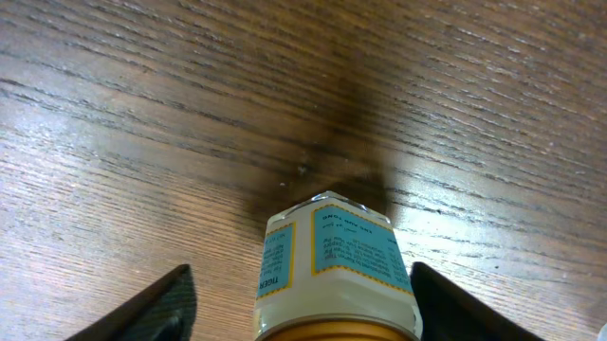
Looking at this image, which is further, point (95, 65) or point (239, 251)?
point (239, 251)

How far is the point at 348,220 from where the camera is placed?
0.273ft

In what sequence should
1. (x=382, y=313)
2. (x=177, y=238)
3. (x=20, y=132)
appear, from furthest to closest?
(x=177, y=238) > (x=20, y=132) > (x=382, y=313)

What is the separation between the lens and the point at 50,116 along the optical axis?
8.4cm

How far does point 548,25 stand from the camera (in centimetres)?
7.1

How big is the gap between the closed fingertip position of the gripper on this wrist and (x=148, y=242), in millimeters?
58

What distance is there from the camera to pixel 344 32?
2.83 inches

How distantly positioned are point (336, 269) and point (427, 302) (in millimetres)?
33

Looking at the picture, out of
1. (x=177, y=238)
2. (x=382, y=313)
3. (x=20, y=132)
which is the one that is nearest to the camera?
(x=382, y=313)

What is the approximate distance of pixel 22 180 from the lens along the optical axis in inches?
3.78

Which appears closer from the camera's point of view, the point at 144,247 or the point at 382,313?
the point at 382,313

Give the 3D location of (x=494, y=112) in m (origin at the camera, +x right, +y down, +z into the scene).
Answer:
(0.051, -0.016, 0.083)

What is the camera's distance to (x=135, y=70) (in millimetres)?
78

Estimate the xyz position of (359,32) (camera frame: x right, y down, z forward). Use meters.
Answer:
(0.013, -0.032, 0.072)

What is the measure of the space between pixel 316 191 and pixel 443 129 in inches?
1.61

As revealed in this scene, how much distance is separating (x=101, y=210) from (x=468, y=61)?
0.390 feet

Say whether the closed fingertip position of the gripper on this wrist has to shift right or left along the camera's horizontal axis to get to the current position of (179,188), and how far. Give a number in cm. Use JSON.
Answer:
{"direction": "left", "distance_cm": 3.9}

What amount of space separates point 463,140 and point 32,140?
4.88 inches

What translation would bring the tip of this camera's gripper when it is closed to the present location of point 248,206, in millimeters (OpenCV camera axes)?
(-17, -22, 5)

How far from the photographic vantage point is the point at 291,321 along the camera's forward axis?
0.062 metres

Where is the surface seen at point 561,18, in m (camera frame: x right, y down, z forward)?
(0.059, -0.035, 0.071)

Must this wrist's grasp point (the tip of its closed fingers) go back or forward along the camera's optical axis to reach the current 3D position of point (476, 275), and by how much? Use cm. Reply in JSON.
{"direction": "forward", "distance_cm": 2.2}

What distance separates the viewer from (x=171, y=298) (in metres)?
0.080

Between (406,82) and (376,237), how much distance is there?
0.041m

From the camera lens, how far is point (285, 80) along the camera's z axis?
78mm

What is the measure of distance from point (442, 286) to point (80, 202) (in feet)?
0.369
